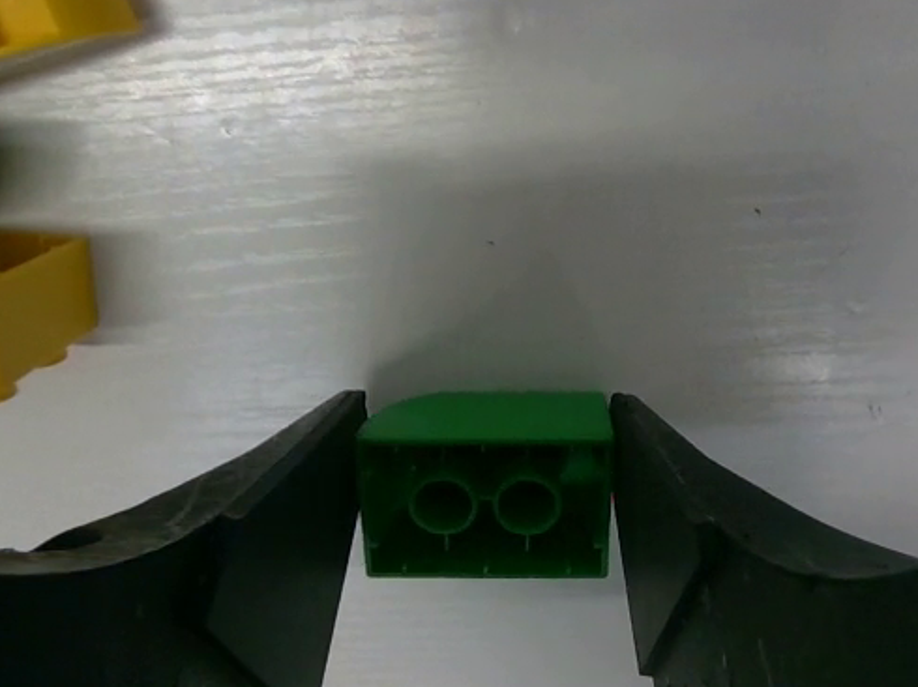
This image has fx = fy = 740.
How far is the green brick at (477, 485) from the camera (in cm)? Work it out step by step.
True size ≈ 4.6 cm
Opposite edges: (358, 485), (609, 485)
Size in the image = 609 − 358 = 251 px
Depth = focal length × true size ÷ size in the image = 740 × 4.6 ÷ 251 = 13.6 cm
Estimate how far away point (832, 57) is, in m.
0.130
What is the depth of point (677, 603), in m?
0.088
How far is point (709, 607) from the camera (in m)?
0.076
